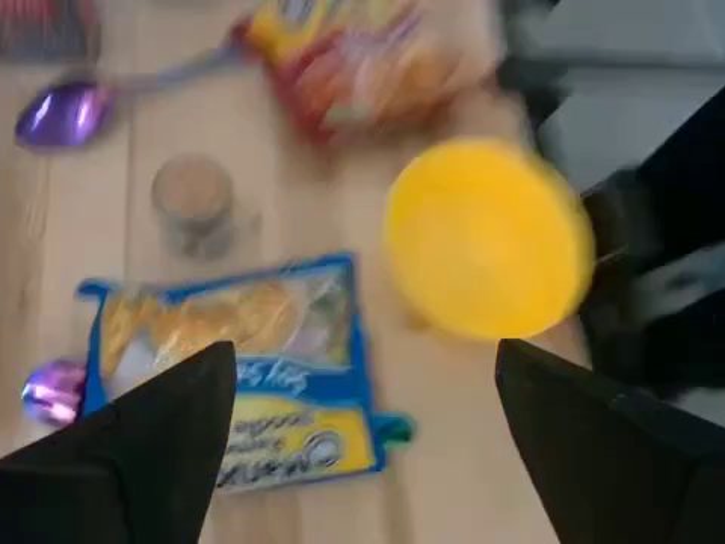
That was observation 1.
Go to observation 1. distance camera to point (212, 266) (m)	0.287
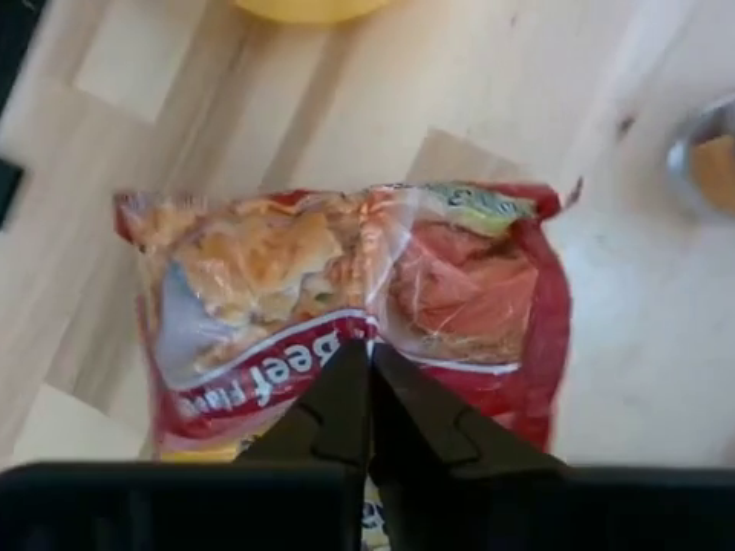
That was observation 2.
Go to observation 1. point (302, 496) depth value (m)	0.256
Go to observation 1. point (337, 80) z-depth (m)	0.304
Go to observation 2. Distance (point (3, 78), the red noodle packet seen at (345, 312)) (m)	0.155
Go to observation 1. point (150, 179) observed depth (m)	0.297
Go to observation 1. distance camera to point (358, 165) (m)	0.332
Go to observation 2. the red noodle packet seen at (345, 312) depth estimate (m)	0.116
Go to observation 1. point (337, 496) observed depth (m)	0.260
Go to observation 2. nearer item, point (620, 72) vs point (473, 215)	point (473, 215)
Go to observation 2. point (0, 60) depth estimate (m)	0.165
